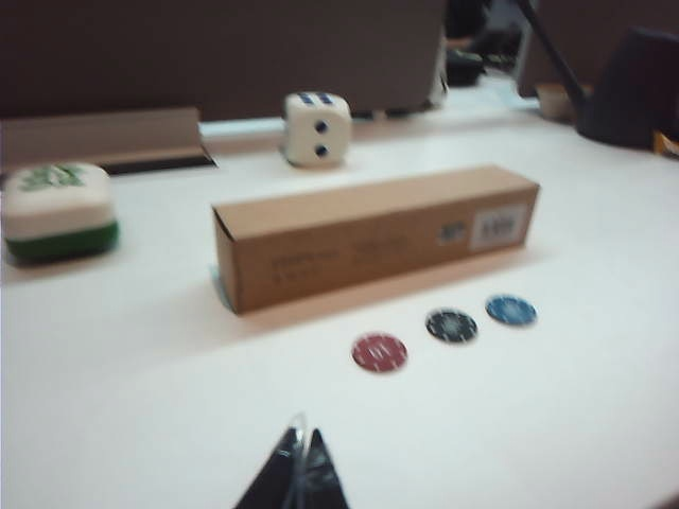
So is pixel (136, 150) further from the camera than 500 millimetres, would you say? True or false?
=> True
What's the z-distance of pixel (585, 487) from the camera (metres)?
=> Around 0.253 metres
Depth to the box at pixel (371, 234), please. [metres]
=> Around 0.386 metres
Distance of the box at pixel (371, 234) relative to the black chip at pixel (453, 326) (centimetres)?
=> Around 9.5 centimetres
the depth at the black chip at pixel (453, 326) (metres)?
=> Around 0.365 metres
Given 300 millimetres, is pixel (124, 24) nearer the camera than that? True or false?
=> False
